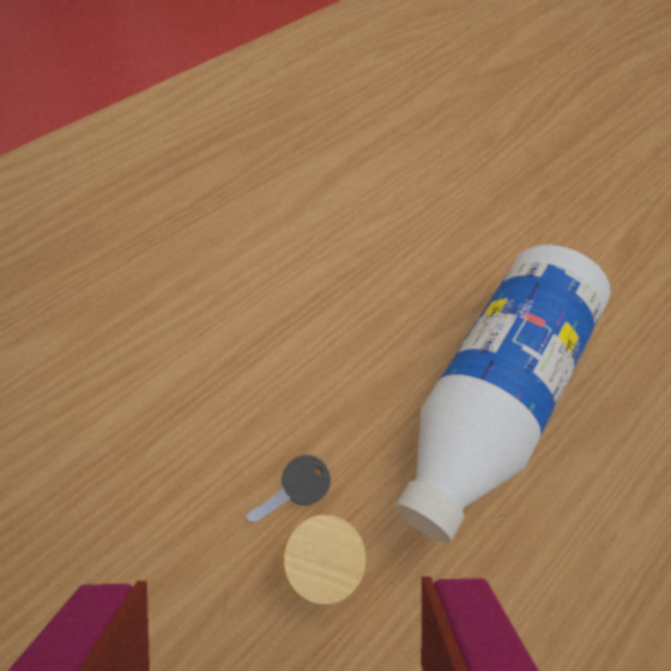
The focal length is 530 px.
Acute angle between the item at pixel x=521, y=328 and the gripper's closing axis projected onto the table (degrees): 55
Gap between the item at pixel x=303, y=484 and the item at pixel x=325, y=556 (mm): 7
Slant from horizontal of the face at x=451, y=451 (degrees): 37
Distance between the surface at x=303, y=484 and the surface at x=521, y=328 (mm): 136
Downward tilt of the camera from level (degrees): 65
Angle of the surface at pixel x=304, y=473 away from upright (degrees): 90
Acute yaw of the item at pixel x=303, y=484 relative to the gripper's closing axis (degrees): 52
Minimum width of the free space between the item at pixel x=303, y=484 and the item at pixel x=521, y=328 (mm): 36
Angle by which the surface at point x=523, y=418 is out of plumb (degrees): 70
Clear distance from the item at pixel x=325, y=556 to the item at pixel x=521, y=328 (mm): 22
